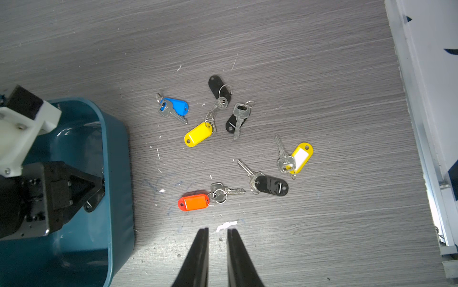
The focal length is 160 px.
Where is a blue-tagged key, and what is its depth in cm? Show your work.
Location: (180, 106)
Edge pixels: (164, 98), (187, 111)
Size in the image = √((187 − 164)² + (111 − 98)²) = 26 px
True size ≈ 4.6 cm
Distance = focal length × true size / size in the image = 160 × 4.6 / 26 = 28.3 cm
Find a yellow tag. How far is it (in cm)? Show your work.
Location: (202, 130)
Edge pixels: (185, 143), (212, 125)
Size in the image = √((212 − 185)² + (143 − 125)²) = 32 px
True size ≈ 5.1 cm
Distance = focal length × true size / size in the image = 160 × 5.1 / 32 = 25.5 cm
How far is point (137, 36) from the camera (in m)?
0.288
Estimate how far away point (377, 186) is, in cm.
22.7
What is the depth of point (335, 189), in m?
0.232
